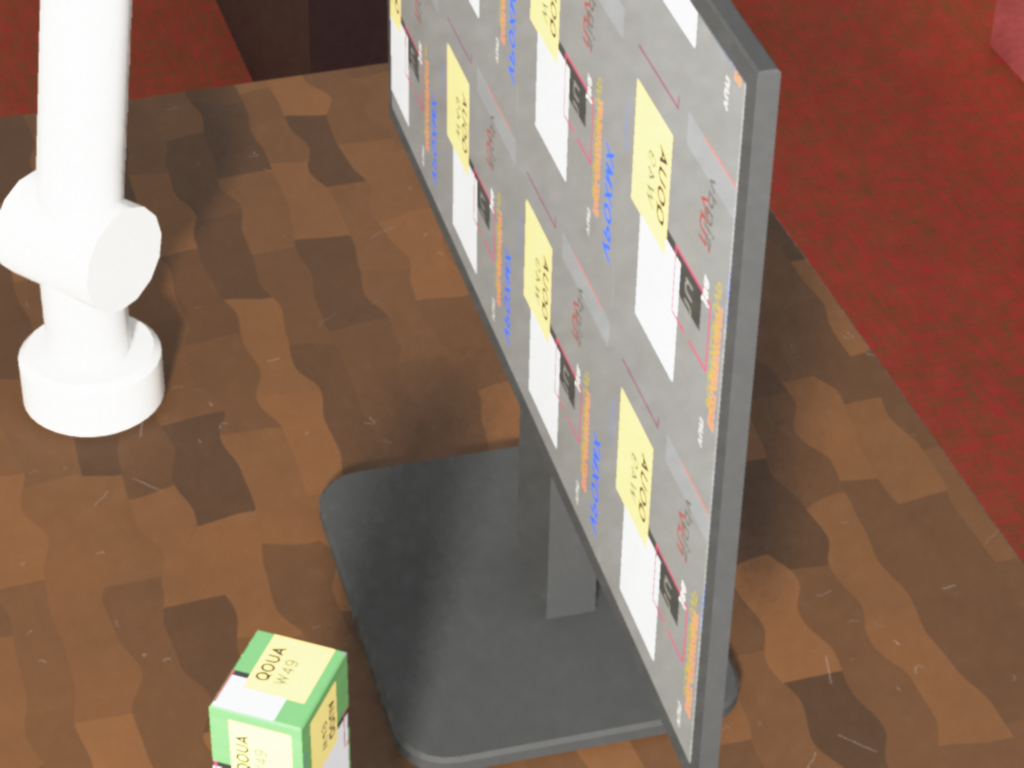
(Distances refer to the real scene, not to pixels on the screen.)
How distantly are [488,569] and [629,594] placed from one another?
24.1 cm

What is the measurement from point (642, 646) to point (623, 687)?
179mm

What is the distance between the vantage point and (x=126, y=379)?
138.2 centimetres

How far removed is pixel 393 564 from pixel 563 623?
95 mm

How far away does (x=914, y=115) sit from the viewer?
329.9 cm

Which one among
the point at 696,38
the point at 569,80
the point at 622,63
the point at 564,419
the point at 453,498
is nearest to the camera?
the point at 696,38

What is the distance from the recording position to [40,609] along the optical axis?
128.5cm

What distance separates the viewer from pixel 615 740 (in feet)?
3.982

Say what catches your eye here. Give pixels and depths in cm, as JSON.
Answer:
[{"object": "monitor", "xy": [610, 368], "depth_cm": 104.3}]

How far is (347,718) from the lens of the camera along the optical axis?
99.5cm

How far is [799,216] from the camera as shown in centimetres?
310.7

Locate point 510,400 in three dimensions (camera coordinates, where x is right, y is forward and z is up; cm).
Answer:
(-0.1, 142.8, -0.9)

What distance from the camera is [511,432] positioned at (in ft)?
4.610

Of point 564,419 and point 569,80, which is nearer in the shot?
point 569,80

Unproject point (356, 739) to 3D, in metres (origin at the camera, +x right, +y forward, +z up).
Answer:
(-0.073, 1.217, -0.168)

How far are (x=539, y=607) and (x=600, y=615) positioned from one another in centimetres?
3.1

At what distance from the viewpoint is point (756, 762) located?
47.59 inches

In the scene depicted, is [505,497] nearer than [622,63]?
No
